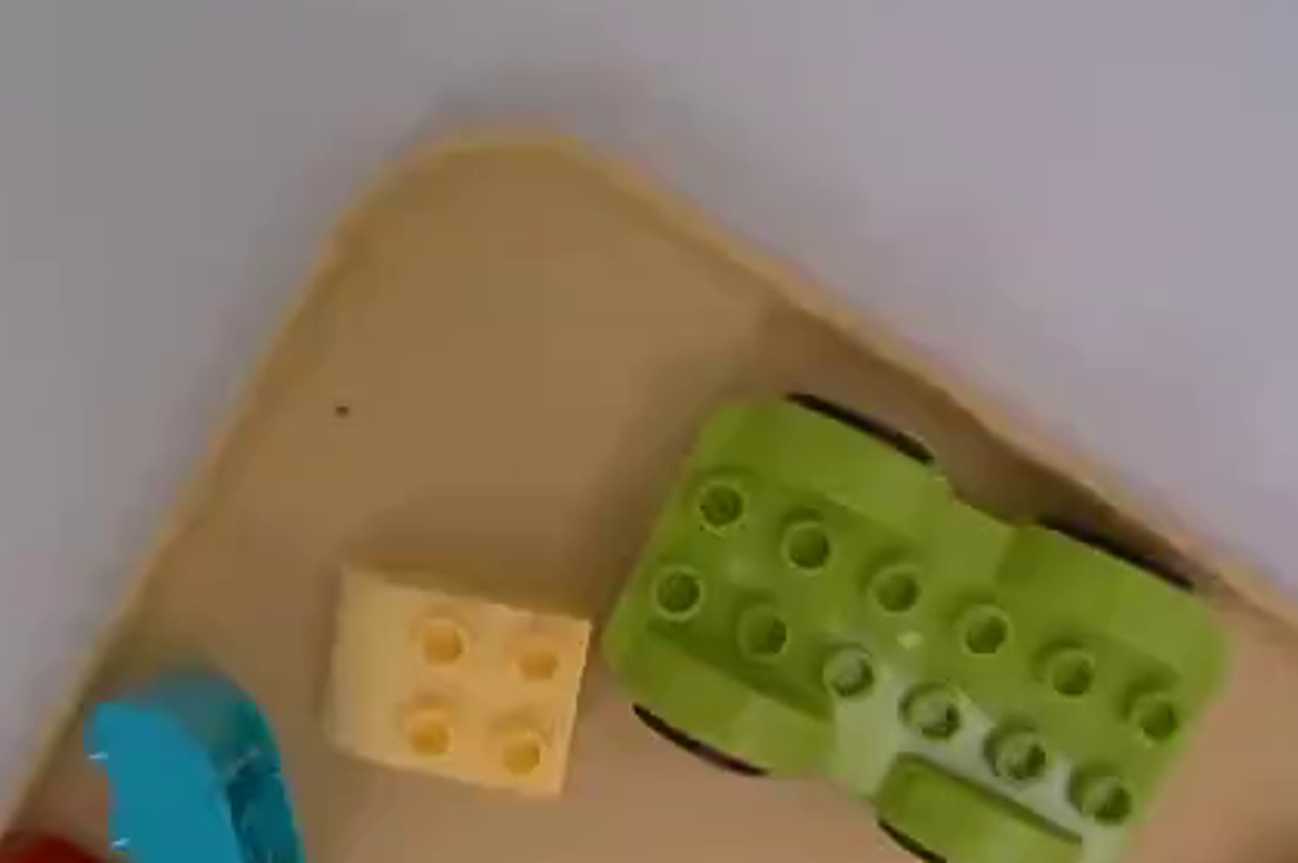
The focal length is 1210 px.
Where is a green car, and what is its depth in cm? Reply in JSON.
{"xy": [1000, 679], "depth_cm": 20.5}
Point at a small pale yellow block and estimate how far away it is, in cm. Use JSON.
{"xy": [451, 682], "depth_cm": 21.9}
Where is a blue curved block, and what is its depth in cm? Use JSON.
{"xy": [205, 827], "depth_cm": 21.5}
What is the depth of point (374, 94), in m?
0.226
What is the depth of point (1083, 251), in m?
0.218
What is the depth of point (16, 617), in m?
0.248
